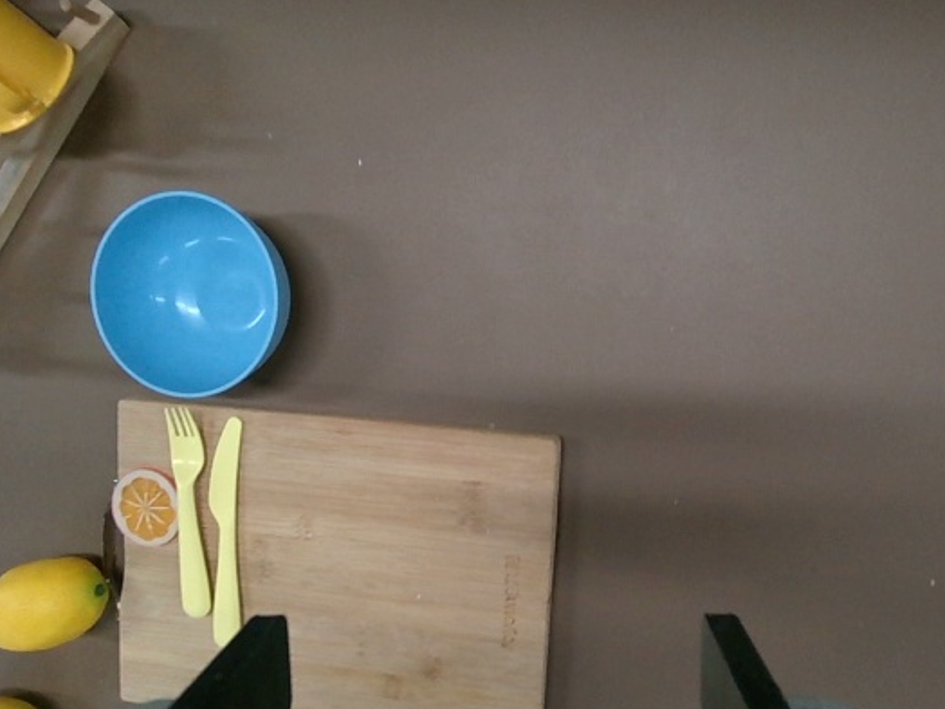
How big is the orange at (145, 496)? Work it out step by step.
Real span ≈ 5.7 cm
Endpoints: (145, 469), (145, 545)
Apparent span = 545 − 469 = 76 px
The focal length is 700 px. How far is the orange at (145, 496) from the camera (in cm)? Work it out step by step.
Depth = focal length × real span / apparent span = 700 × 5.7 / 76 = 52.5 cm
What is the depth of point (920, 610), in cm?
45.9
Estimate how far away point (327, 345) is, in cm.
50.0
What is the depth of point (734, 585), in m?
0.475
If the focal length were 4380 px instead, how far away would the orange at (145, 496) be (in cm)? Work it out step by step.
Depth = focal length × real span / apparent span = 4380 × 5.7 / 76 = 328.5 cm
